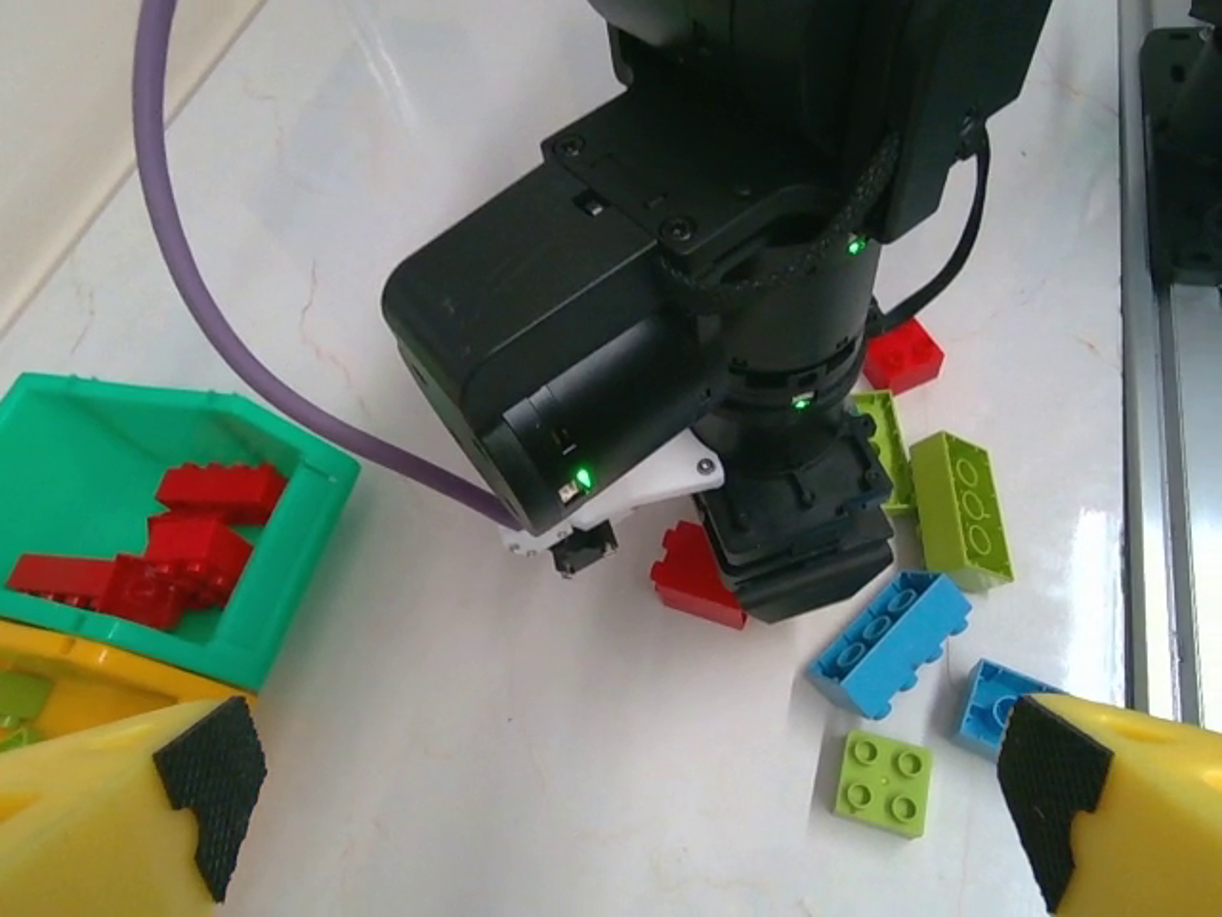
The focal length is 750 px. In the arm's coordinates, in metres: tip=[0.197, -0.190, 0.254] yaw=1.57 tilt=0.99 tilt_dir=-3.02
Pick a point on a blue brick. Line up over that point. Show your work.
Blue brick: at (905, 625)
Going straight down, the gripper lands at: (739, 846)
Offset right in the image ≈ 0.073 m
Offset up in the image ≈ 0.075 m
Image right, in the arm's axes = (cos(yaw), sin(yaw)) = (cos(1.57), sin(1.57)) = (0.001, 1.000)
Image up, in the arm's axes = (-sin(yaw), cos(yaw)) = (-1.000, 0.001)
Move = offset right × image right + offset up × image up = 0.073 × (0.001, 1.000) + 0.075 × (-1.000, 0.001) = (-0.075, 0.073) m
Goal = tip + move = (0.197, -0.190) + (-0.075, 0.073) = (0.122, -0.117) m
Distance to move = √((-0.075)² + 0.073²) = 0.105 m
Lined up before the move (within 0.02 m)? 0.105 ≥ 0.02, so no
